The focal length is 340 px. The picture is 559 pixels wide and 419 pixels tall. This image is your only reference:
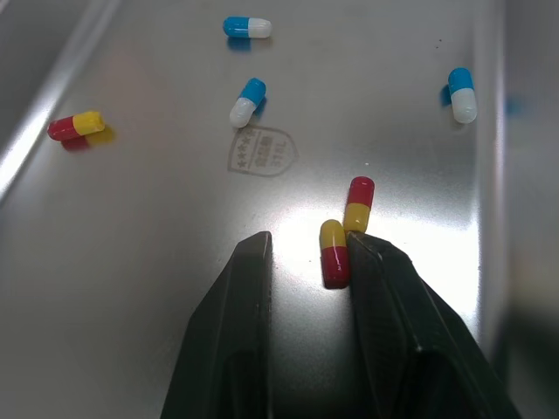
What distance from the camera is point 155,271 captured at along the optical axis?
0.352 feet

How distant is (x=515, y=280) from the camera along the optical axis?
0.095 meters

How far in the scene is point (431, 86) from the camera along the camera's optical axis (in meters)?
0.127

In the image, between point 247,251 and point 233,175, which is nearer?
point 247,251

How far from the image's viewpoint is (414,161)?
0.379 ft

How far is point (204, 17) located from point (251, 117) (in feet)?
0.201

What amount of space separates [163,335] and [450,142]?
0.365 feet

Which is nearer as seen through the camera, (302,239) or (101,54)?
(302,239)

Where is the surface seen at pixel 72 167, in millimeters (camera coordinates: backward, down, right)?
(-127, -16, -78)

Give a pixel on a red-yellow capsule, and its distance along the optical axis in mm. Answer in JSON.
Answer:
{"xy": [334, 254], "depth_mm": 101}

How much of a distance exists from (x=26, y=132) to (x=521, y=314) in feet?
0.571

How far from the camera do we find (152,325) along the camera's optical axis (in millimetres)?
101

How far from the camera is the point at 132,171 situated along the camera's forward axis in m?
0.123

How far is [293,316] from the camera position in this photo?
9.8 cm

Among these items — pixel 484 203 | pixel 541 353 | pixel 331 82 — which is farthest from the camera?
pixel 331 82

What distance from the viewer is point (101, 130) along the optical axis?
131 mm

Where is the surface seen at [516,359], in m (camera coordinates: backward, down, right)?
(-0.088, 0.038, 0.061)

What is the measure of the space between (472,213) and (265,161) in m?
0.069
